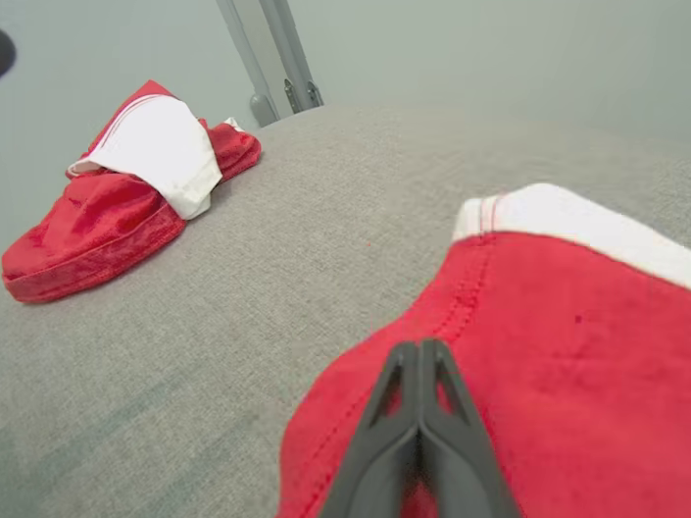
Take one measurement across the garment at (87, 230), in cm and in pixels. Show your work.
Actual size ~ 17.1 cm
Edge pixels: (16, 299), (203, 119)
Apparent size = sqrt((203 - 16)**2 + (299 - 119)**2) = 260 px
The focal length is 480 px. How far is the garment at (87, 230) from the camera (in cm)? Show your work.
Distance from the camera = focal length * actual size / apparent size = 480 * 17.1 / 260 = 31.6 cm
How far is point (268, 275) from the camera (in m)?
0.256
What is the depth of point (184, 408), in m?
0.200
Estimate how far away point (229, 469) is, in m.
0.172
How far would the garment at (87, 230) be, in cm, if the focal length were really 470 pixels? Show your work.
Distance from the camera = focal length * actual size / apparent size = 470 * 17.1 / 260 = 30.9 cm
